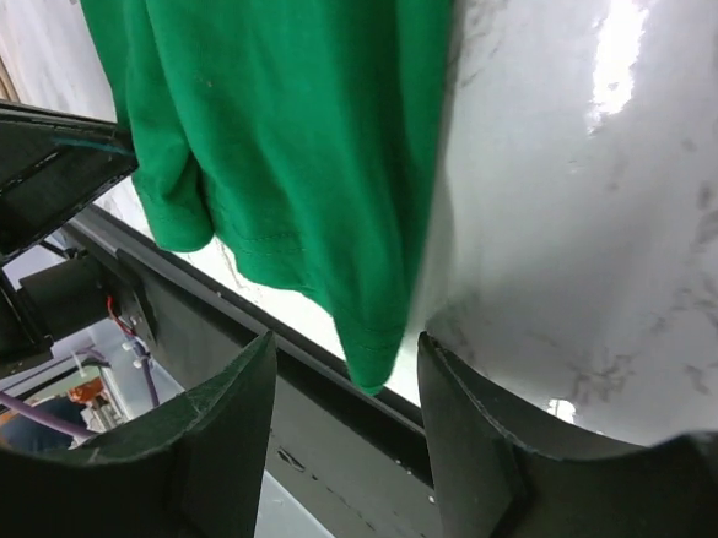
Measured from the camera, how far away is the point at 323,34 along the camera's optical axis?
102 millimetres

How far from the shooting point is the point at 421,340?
5.49 inches

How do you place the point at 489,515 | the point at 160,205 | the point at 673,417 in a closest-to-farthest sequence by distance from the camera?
the point at 489,515
the point at 673,417
the point at 160,205

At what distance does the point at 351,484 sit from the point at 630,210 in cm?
19.6

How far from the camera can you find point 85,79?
0.897 ft

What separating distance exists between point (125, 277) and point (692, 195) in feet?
1.245

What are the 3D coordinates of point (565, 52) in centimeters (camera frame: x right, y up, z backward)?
(3.6, 3.8, -8.5)

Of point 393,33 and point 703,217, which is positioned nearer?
point 703,217

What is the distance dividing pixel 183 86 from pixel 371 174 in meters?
0.072

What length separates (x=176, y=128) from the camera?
0.577ft

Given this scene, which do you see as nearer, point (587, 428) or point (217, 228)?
point (587, 428)

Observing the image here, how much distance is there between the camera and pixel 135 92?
17.3cm

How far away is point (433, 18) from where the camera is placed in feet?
0.320

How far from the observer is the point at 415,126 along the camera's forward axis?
110 millimetres

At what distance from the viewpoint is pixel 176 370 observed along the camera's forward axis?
40.3 centimetres

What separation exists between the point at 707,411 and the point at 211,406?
0.097 meters

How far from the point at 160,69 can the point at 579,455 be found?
0.558 ft

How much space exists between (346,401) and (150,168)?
127 millimetres

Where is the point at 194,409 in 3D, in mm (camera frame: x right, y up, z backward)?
(-30, -26, -87)

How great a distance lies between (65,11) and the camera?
0.819ft

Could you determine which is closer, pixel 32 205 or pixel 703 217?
pixel 703 217

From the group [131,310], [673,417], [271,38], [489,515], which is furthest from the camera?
[131,310]

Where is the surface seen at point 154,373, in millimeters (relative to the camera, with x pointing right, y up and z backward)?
(-215, -109, -496)
